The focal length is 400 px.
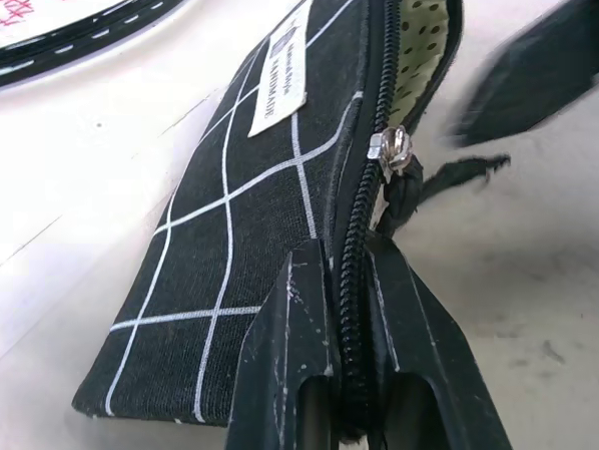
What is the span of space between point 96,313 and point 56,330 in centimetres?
1.6

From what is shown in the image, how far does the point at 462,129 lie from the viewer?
11.4cm

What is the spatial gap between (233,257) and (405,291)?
0.225 ft

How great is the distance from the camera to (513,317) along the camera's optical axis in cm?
14.9

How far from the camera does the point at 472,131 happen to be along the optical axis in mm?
116

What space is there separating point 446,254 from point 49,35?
0.30 meters

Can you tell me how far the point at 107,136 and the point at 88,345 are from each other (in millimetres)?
139

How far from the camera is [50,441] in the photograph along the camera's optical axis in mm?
133

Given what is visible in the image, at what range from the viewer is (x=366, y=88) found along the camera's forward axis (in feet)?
0.33

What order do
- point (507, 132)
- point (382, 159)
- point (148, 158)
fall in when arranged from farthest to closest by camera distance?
1. point (148, 158)
2. point (507, 132)
3. point (382, 159)

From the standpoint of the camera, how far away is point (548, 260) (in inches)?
6.43

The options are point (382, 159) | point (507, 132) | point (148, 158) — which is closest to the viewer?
point (382, 159)

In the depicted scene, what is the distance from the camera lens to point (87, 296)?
0.557 ft

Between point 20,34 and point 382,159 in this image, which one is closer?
point 382,159

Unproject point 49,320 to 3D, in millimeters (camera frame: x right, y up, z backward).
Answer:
(-104, -40, -163)

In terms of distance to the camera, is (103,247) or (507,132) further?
(103,247)

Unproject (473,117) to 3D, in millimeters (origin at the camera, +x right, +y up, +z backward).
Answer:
(50, 31, -114)

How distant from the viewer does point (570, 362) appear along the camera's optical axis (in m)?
0.14

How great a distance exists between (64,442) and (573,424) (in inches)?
6.64

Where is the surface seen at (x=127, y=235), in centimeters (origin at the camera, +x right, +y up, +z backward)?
(-8.3, -0.5, -19.0)

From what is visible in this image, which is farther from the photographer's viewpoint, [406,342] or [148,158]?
[148,158]

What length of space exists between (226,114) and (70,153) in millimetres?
108

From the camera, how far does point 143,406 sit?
118 millimetres
